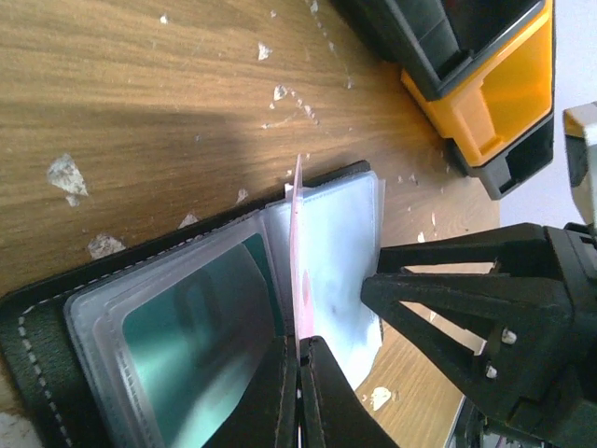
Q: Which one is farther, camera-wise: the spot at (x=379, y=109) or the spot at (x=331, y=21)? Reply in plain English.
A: When the spot at (x=379, y=109) and the spot at (x=331, y=21) are compared by camera distance, the farther is the spot at (x=379, y=109).
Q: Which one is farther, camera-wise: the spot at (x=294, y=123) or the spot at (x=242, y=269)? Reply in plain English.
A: When the spot at (x=294, y=123) and the spot at (x=242, y=269) are compared by camera distance, the farther is the spot at (x=294, y=123).
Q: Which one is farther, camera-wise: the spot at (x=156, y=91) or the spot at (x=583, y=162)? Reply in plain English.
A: When the spot at (x=156, y=91) and the spot at (x=583, y=162) are compared by camera distance, the farther is the spot at (x=583, y=162).
